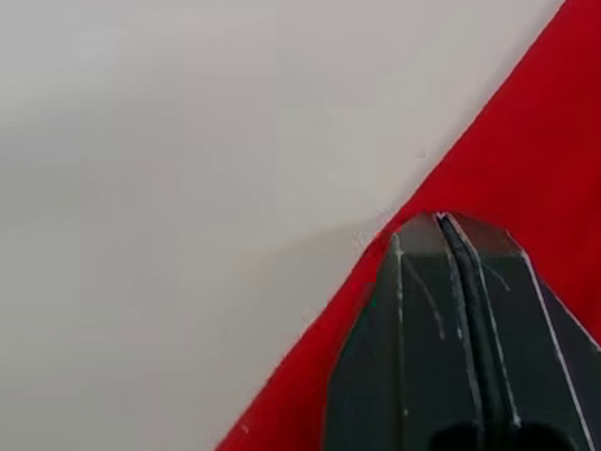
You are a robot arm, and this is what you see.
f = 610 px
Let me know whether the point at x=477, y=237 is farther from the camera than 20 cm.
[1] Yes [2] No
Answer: 2
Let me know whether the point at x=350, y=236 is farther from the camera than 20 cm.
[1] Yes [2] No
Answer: 2
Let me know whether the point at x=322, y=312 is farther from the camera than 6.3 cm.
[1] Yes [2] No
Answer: 1
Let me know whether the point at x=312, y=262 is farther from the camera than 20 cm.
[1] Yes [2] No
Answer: 2
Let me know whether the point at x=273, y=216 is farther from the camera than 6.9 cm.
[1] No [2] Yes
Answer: 2
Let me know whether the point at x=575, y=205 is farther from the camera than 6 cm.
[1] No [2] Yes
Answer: 2
